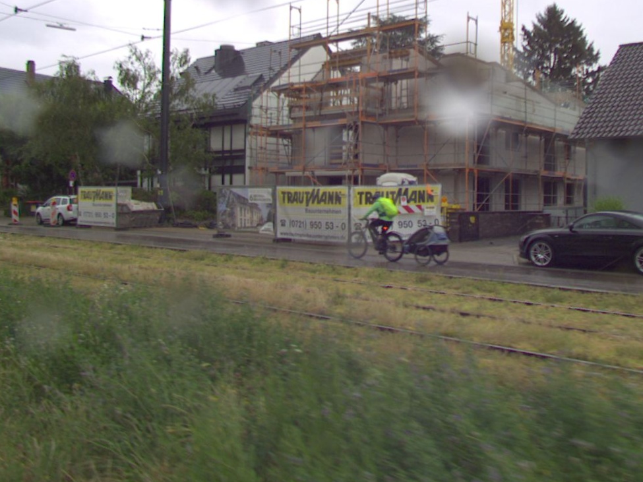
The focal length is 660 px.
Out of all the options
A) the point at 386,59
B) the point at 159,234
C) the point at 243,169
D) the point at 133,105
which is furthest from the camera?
the point at 243,169

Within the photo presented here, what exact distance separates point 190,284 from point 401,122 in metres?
19.1

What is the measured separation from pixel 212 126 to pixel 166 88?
6431 mm

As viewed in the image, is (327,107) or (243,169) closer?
(327,107)

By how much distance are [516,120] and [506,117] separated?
0.84 m

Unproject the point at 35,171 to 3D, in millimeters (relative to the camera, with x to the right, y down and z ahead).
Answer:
(-20741, -4947, 48685)

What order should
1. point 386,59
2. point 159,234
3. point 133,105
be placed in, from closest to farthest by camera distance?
point 159,234 < point 386,59 < point 133,105

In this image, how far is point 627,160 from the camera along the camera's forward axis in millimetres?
22663

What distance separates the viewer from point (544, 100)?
3666cm

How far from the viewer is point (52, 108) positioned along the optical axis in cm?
3733

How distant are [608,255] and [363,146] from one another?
18.4 m

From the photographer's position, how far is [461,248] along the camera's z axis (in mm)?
15082

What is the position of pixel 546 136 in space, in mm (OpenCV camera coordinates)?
(11544, -5202, 32891)

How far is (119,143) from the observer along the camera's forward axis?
3405 centimetres

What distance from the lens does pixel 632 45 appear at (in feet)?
86.5

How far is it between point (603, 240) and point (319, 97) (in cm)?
1924

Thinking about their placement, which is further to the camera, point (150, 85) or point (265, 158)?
point (150, 85)

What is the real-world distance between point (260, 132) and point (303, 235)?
37.1ft

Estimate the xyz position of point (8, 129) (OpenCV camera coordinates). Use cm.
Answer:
(-2238, -780, 4775)

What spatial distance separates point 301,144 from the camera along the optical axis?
34.4 meters

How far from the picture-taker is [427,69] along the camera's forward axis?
27.3 m

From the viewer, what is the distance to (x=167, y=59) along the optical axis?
32727mm

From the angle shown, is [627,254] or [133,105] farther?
[133,105]
